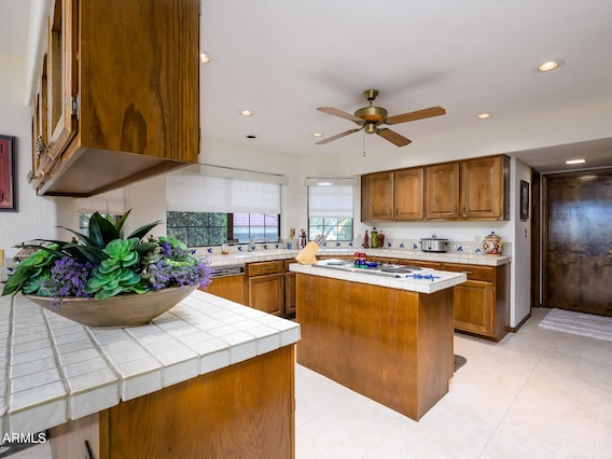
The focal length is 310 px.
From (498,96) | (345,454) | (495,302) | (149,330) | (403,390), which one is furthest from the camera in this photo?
(495,302)

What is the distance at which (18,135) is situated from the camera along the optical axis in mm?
2178

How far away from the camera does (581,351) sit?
3.15 m

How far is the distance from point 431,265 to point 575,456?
2.30 m

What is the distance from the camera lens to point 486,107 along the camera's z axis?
3.09 metres

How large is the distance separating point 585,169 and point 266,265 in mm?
4793

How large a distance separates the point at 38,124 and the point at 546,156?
16.0 feet

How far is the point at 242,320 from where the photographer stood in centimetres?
115

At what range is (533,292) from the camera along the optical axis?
482 centimetres

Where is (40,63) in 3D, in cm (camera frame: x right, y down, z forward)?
(-140, -88, 168)

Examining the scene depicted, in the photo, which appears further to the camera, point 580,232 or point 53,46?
point 580,232

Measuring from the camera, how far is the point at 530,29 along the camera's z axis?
187 centimetres

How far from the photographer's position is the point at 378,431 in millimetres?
2023

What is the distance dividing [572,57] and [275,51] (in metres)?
2.08

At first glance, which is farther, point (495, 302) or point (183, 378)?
point (495, 302)

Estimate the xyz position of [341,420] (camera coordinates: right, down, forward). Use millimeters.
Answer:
(243, 1315, 2144)

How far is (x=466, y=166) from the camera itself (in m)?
3.93

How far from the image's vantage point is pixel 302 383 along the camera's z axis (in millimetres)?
2638

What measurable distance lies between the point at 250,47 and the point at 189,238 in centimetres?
272

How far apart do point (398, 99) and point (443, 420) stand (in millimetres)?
2638

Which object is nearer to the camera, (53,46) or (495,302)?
(53,46)

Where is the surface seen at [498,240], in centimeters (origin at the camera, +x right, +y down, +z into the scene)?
(236, 14, 378)

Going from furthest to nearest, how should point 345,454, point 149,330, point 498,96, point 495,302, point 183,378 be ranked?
point 495,302 → point 498,96 → point 345,454 → point 149,330 → point 183,378
